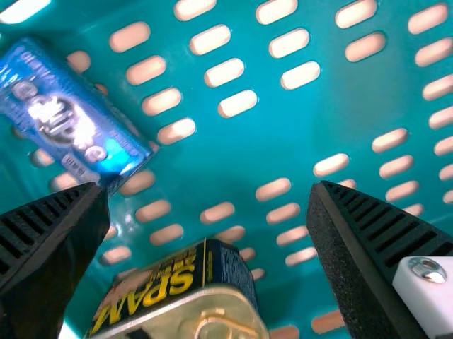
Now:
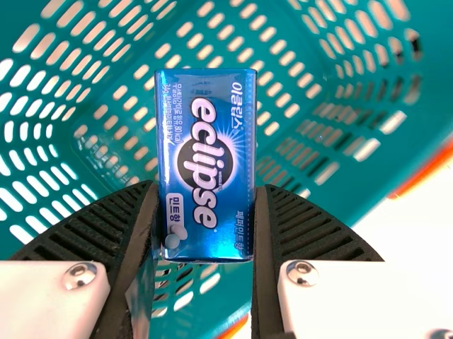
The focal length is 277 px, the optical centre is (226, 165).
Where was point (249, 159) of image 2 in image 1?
moved
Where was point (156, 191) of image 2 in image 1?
on the gripper
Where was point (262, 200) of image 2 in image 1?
on the gripper
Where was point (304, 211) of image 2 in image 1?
on the gripper
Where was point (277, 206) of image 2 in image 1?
on the gripper
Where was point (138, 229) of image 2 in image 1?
on the gripper
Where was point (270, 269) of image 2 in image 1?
on the gripper
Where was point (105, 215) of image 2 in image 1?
on the gripper
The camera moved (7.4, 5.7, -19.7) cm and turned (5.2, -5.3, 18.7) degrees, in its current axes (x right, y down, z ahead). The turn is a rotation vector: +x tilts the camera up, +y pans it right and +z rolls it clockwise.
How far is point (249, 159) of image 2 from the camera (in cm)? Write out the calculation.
Same point in image 1: it moved, so can't triangulate
Estimated depth ≈ 10.8 cm
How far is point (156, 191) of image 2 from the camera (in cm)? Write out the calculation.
Same point in image 1: it moves with the camera, so can't triangulate
Estimated depth ≈ 11.2 cm
